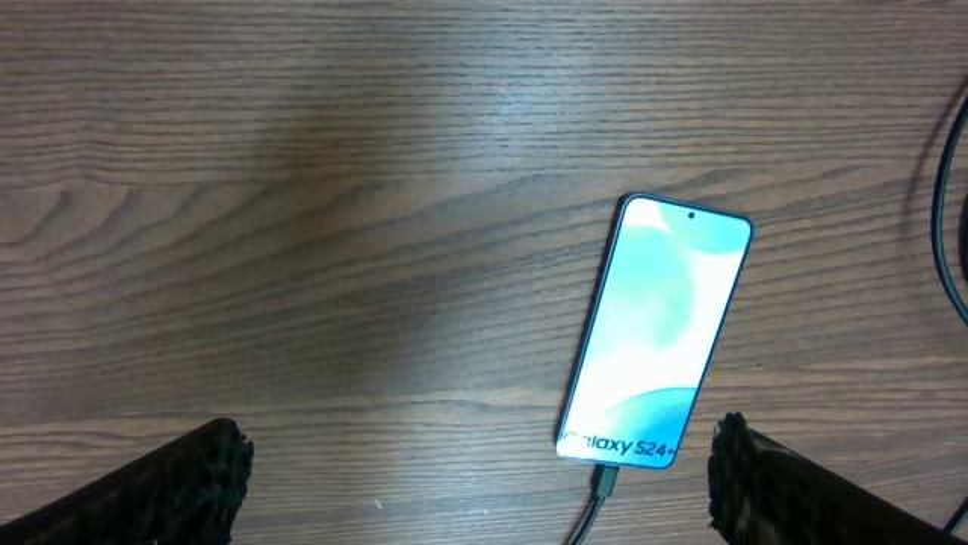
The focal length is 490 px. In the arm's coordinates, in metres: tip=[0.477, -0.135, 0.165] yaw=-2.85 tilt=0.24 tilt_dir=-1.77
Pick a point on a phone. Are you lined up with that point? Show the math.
Phone: pixel (676, 241)
Where the gripper would land: (445, 259)
Gap right in the picture ≈ 0.122 m
Gap up in the picture ≈ 0.011 m
Picture right, in the arm's axes = (cos(yaw), sin(yaw)) = (cos(-2.85), sin(-2.85)) = (-0.958, -0.287)
Picture up, in the arm's axes = (-sin(yaw), cos(yaw)) = (0.287, -0.958)
Move = gap right * picture right + gap up * picture up = 0.122 * (-0.958, -0.287) + 0.011 * (0.287, -0.958) = (-0.114, -0.046) m
Goal = tip + move = (0.477, -0.135) + (-0.114, -0.046) = (0.363, -0.181) m
Distance to move = sqrt((-0.114)^2 + (-0.046)^2) = 0.123 m
Lined up (within 0.02 m)? 0.123 >= 0.02, so no
